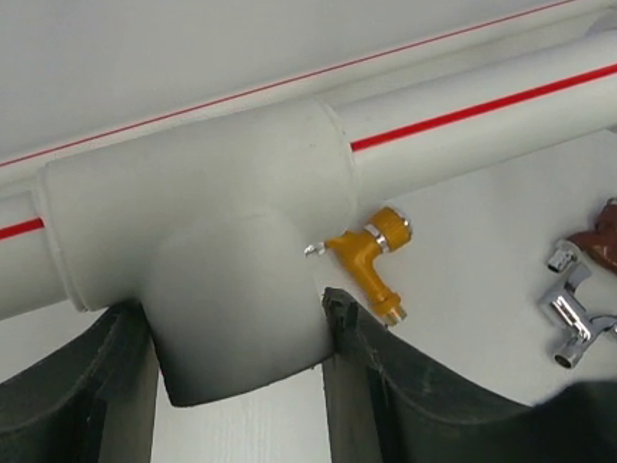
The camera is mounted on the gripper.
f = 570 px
What lateral correction lines the TCP up with the pipe tee located at [202, 218]? Report lengths in centimetres. Answer in JSON. Positive means right. -> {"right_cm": -0.6}
i need the depth for the pipe tee located at [202, 218]
Report lengths in centimetres. Answer in JSON. -> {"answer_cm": 10.8}
